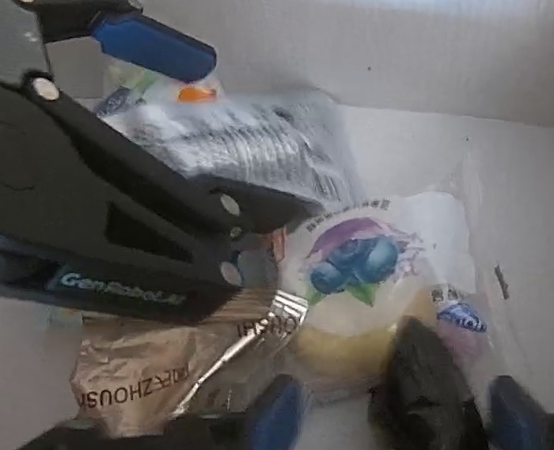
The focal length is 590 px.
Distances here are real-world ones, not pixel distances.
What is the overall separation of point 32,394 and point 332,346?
0.14 metres

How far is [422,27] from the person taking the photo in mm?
222

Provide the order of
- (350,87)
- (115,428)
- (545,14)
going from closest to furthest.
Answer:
(115,428) → (545,14) → (350,87)

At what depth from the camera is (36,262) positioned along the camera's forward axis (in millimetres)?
109

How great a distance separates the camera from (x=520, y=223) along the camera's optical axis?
0.23m

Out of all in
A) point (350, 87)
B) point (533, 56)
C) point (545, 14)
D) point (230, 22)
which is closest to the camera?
point (545, 14)

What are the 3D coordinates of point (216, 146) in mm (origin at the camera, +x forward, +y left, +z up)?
(230, 24, 30)

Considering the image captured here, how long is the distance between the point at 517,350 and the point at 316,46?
0.15 metres

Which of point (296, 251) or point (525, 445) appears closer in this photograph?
point (525, 445)

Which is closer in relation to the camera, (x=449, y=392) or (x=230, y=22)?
(x=449, y=392)

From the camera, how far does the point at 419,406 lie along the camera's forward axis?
128 millimetres

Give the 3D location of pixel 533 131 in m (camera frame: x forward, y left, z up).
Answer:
(0.251, -0.116, 0.044)

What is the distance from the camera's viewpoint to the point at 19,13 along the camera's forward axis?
0.461 ft

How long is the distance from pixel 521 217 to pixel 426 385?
5.17 inches

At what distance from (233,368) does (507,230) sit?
0.13 metres

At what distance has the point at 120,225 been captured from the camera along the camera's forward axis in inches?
5.11

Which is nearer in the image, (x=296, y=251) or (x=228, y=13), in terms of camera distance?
(x=296, y=251)

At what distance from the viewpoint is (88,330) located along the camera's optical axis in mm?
203

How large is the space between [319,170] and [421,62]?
6.6 cm

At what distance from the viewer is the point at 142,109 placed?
232 millimetres

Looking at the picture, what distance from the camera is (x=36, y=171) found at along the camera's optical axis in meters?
0.11

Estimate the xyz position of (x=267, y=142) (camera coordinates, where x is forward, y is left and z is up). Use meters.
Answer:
(0.234, 0.004, 0.033)
